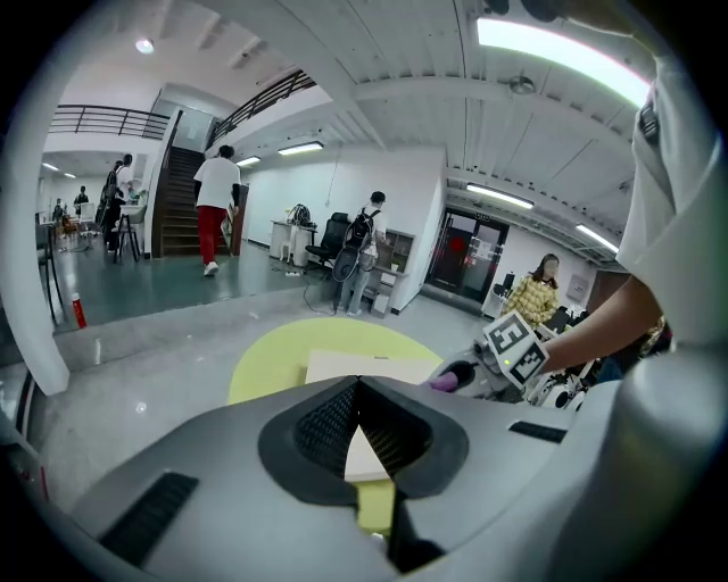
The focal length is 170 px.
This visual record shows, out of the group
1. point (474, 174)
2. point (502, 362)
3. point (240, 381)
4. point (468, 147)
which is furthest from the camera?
point (474, 174)

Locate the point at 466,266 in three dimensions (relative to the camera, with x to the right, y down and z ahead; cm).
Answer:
(292.9, -68.7, 426.9)

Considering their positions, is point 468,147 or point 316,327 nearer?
point 316,327

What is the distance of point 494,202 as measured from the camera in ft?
9.727

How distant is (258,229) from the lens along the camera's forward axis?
4.261 meters

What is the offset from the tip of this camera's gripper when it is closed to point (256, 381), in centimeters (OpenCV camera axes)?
(-21.9, 13.0, 18.5)

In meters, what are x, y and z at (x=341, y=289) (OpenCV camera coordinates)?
(-0.260, -0.030, 2.363)

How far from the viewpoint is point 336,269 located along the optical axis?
222.8 cm

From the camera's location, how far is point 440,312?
3.553 m

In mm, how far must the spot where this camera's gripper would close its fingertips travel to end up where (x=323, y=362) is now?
251

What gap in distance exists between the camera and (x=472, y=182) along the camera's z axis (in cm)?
250.0

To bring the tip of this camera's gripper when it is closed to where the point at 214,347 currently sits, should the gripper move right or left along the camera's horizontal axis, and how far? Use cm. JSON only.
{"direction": "left", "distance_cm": 120.4}

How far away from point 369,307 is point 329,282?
0.743 meters

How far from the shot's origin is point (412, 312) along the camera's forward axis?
3.083m

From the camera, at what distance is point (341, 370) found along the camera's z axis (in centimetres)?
32.1

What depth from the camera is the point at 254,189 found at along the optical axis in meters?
4.196

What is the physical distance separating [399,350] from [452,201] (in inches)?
181.94

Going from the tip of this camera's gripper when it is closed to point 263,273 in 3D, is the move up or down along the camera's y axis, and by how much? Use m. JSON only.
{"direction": "up", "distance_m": 0.307}

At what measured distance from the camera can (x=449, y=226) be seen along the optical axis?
4308 mm

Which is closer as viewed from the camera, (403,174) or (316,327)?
(316,327)

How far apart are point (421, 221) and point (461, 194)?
2.033 m

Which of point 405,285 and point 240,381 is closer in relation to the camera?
point 240,381

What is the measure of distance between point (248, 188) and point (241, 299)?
2.304 m

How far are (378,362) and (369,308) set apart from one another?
2345mm

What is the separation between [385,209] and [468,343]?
2.498 metres

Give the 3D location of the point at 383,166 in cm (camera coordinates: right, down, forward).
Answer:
(39.0, -209.2, 248.7)

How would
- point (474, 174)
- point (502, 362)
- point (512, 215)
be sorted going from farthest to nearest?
point (512, 215)
point (474, 174)
point (502, 362)
